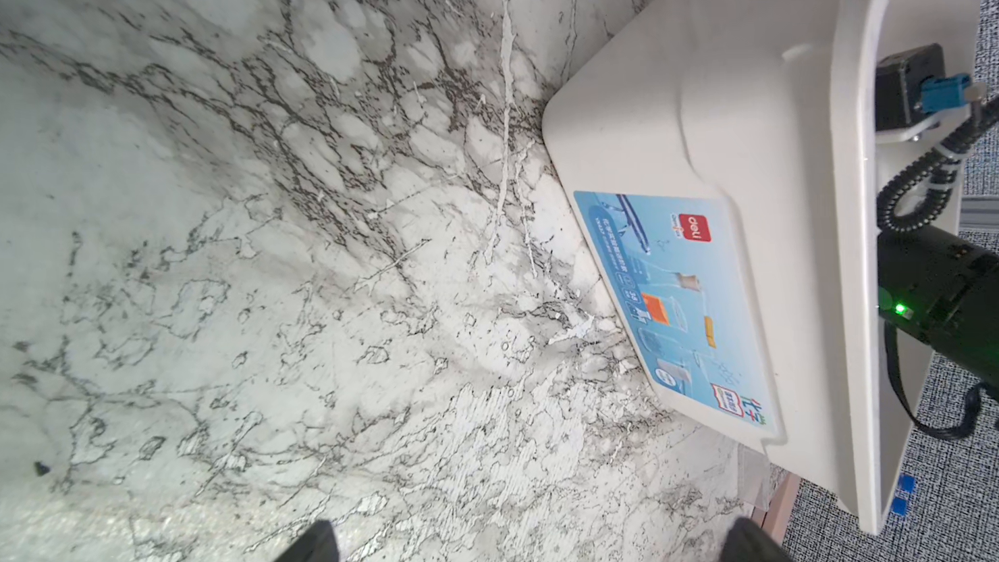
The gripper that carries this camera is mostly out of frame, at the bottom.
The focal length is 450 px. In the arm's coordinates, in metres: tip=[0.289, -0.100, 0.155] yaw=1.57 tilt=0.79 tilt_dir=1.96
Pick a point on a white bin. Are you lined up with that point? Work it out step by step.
White bin: at (723, 168)
Where the gripper would land if it went straight down: (295, 361)
Offset right in the picture ≈ 0.137 m
Offset up in the picture ≈ 0.077 m
Picture right, in the arm's axes = (cos(yaw), sin(yaw)) = (cos(1.57), sin(1.57)) = (0.001, 1.000)
Picture up, in the arm's axes = (-sin(yaw), cos(yaw)) = (-1.000, 0.001)
Move = offset right × picture right + offset up × picture up = 0.137 × (0.001, 1.000) + 0.077 × (-1.000, 0.001) = (-0.077, 0.137) m
Goal = tip + move = (0.289, -0.100) + (-0.077, 0.137) = (0.212, 0.037) m
Length of the move = √((-0.077)² + 0.137²) = 0.157 m
Lined up (within 0.02 m)? 0.157 ≥ 0.02, so no
